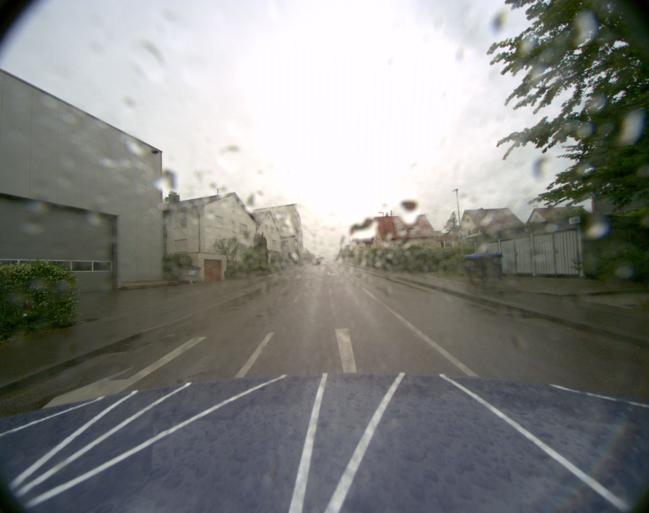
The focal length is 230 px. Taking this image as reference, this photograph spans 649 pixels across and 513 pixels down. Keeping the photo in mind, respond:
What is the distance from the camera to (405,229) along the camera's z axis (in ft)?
142

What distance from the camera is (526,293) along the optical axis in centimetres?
790

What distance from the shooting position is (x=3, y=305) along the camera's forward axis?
472 centimetres

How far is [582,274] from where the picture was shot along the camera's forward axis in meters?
7.96

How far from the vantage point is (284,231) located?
60.1 m

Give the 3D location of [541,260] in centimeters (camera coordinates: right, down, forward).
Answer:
(890, 5, 940)

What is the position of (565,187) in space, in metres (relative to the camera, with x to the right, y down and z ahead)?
(6.55, -1.94, 6.22)

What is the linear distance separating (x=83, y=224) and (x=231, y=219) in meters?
15.7

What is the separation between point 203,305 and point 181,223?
21.4 m

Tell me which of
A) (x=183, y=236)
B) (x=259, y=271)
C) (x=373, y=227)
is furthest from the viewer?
(x=373, y=227)

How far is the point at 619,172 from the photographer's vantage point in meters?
5.07

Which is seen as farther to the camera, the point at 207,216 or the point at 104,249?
the point at 207,216

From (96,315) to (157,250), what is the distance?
12.1m

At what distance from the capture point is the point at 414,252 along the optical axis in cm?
2133

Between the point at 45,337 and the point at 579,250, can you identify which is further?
the point at 579,250

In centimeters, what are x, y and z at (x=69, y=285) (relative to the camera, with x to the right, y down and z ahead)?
(-642, 67, 572)

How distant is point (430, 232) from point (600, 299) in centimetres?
3939

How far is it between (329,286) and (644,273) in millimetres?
11428

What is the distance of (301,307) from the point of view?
791 cm

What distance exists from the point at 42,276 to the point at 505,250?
16447 millimetres

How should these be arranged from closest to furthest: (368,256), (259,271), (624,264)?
(624,264)
(259,271)
(368,256)

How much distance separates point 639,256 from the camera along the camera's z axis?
26.7 feet

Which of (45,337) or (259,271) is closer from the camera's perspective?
(45,337)
